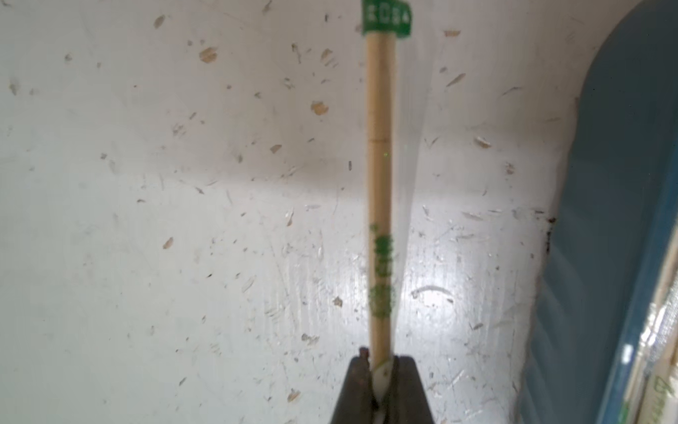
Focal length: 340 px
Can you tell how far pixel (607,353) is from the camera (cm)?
8.3 centimetres.

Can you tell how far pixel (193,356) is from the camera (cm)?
17.9 centimetres.

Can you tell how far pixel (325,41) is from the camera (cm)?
12.2 centimetres.

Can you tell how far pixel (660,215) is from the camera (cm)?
6.7 centimetres.

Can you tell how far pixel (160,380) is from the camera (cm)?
18.7 centimetres.

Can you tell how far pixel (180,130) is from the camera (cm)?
14.2 centimetres.

